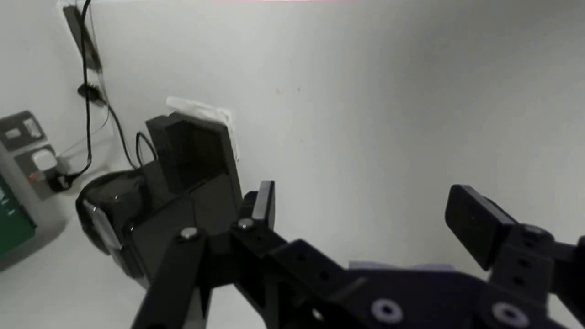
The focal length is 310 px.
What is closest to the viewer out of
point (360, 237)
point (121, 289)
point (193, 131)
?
point (360, 237)

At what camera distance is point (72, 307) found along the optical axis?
0.802 meters

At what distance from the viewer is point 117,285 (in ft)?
2.777

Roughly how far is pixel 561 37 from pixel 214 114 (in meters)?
0.484

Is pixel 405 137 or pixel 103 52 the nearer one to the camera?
pixel 405 137

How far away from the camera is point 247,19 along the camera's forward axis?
0.435 m

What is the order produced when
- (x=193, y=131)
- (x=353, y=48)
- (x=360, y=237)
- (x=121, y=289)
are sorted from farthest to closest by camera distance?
1. (x=121, y=289)
2. (x=193, y=131)
3. (x=360, y=237)
4. (x=353, y=48)

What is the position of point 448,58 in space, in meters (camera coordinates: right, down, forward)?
(0.157, -0.103, 0.306)

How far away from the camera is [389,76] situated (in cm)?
34.8

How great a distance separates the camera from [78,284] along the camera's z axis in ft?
2.840

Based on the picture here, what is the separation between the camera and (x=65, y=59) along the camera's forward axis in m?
0.871

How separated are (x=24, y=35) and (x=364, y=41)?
0.905m

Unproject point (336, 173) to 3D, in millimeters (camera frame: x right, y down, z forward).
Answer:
(71, 14, 458)

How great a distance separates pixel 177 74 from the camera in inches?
23.66

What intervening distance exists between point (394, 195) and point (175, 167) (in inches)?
17.32

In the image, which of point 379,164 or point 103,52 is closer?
point 379,164

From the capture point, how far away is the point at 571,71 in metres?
0.256

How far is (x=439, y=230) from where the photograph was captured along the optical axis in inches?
15.44

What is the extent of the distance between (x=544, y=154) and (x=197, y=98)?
20.52 inches

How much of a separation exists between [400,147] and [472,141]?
7.7 cm

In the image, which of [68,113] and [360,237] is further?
[68,113]

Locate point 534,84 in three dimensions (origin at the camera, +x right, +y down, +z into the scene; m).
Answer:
(0.216, -0.070, 0.274)

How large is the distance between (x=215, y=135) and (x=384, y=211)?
13.01 inches
